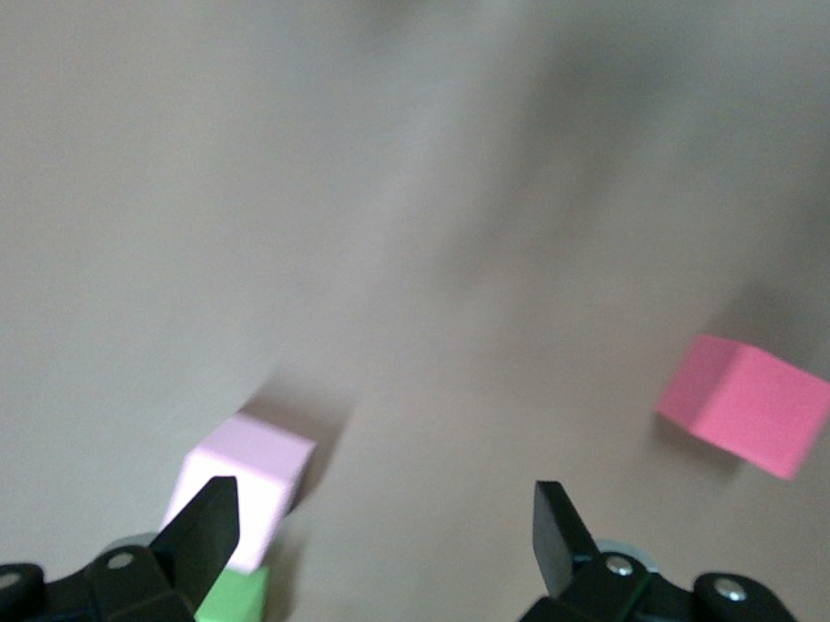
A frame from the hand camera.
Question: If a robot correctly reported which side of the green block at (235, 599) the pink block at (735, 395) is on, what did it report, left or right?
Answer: Right.

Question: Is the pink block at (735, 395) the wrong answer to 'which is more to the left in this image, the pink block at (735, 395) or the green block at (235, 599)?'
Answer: Yes.

